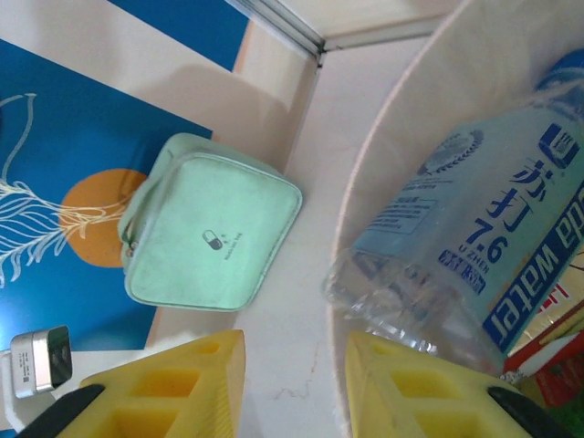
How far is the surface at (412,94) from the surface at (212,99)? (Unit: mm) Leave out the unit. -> 523
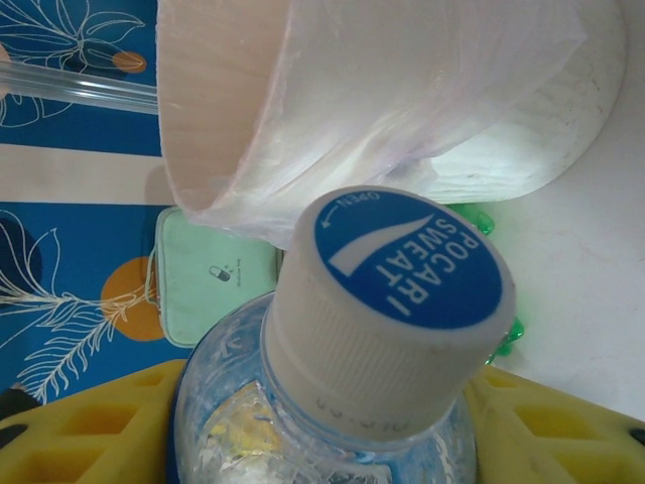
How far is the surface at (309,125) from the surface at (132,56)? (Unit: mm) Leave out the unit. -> 732
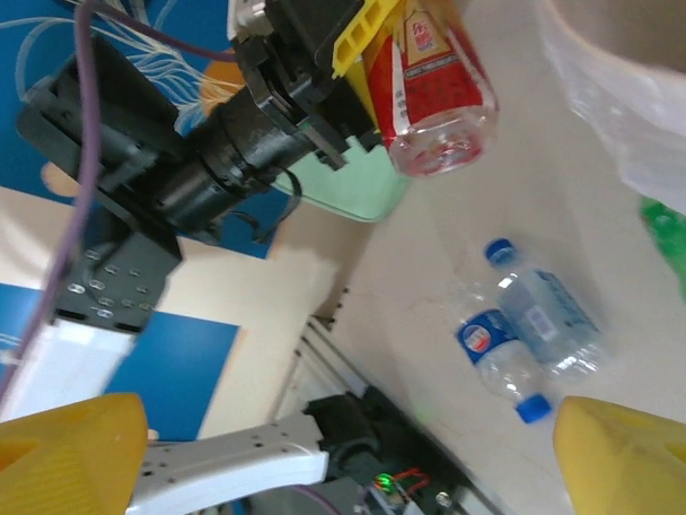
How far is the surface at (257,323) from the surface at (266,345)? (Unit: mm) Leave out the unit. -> 49
